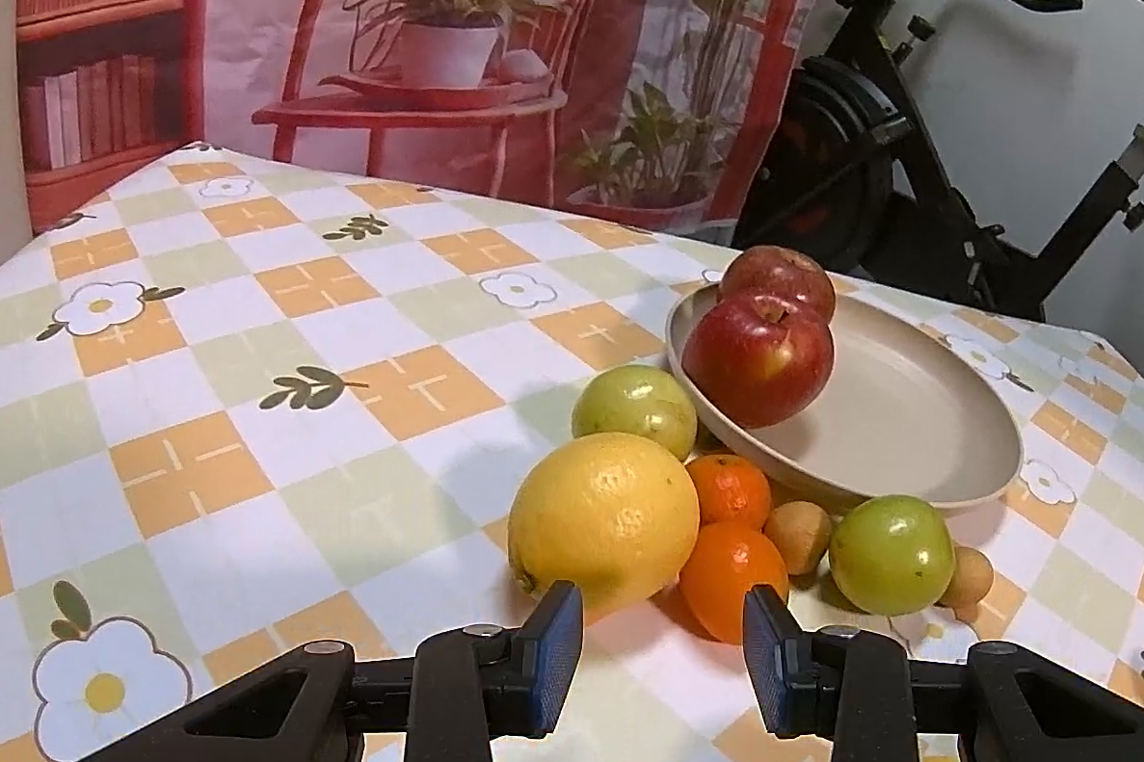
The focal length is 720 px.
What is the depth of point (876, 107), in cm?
121.8
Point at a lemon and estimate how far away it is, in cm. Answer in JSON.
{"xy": [603, 515], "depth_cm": 20.6}
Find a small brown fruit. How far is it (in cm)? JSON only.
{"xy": [801, 528], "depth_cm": 25.9}
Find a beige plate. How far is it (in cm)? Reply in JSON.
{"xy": [903, 415], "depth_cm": 37.9}
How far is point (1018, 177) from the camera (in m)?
1.320
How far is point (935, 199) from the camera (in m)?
1.218
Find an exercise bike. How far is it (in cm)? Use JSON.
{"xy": [822, 197], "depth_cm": 136.5}
